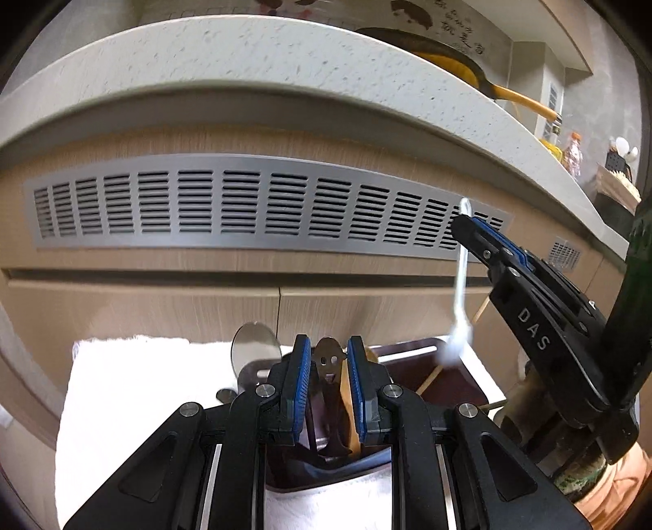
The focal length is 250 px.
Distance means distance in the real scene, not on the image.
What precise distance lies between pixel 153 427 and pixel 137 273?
156 millimetres

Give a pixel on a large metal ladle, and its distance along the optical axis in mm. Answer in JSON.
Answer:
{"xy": [255, 351], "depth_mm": 139}

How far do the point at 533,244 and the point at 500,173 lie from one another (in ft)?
0.588

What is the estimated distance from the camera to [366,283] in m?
0.278

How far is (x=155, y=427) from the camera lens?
0.168 m

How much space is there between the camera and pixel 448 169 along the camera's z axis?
0.677 ft

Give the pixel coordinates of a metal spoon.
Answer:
(330, 369)

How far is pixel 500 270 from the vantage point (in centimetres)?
9.7

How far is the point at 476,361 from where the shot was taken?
1.087ft

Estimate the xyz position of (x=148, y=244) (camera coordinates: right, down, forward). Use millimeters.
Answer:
(-155, -27, 176)

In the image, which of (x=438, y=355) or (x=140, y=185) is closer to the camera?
(x=140, y=185)

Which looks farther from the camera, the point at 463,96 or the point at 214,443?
the point at 463,96

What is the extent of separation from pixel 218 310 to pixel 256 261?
0.074 meters

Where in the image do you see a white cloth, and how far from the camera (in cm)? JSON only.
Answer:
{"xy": [135, 391], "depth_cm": 18.8}

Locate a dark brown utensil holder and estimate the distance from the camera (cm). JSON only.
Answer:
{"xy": [469, 391], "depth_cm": 17.5}

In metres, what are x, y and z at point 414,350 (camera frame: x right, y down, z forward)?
(0.075, 0.064, 0.201)

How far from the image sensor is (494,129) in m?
0.163

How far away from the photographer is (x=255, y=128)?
15.3 centimetres

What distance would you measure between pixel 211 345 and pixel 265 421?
0.224 m

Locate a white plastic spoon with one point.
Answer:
(461, 310)

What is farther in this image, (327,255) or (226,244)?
(327,255)

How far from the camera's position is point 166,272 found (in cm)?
20.8
